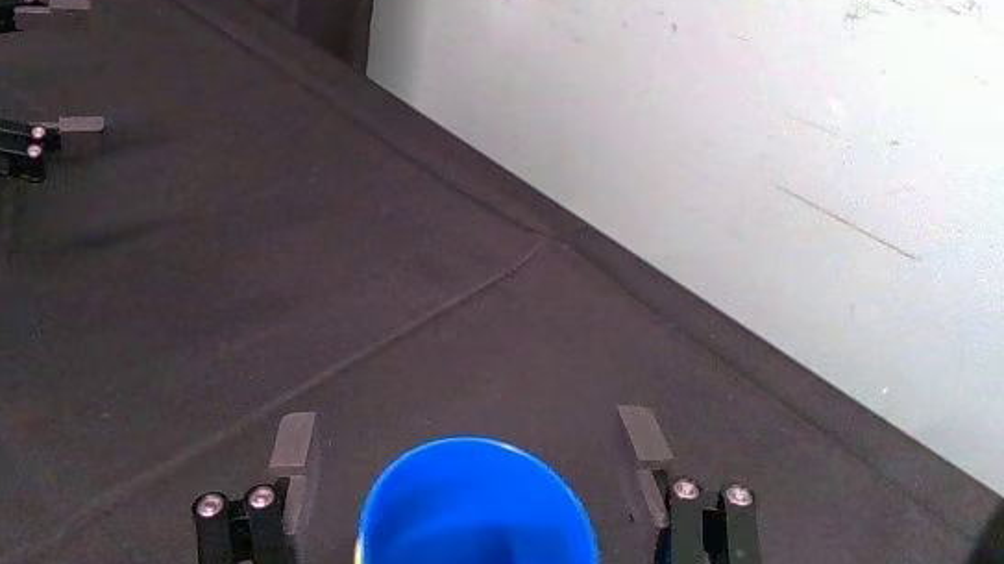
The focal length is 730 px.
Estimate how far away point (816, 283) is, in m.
0.638
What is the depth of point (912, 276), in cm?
57.6
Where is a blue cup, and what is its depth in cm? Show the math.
Pixel: (468, 509)
Endpoints: (360, 520), (584, 511)
Apparent span = sqrt((584 - 360)^2 + (520 - 511)^2) = 224 px
Physical span ≈ 6.7 cm
Depth = focal length * physical span / apparent span = 730 * 6.7 / 224 = 21.8 cm
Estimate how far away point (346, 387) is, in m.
0.346
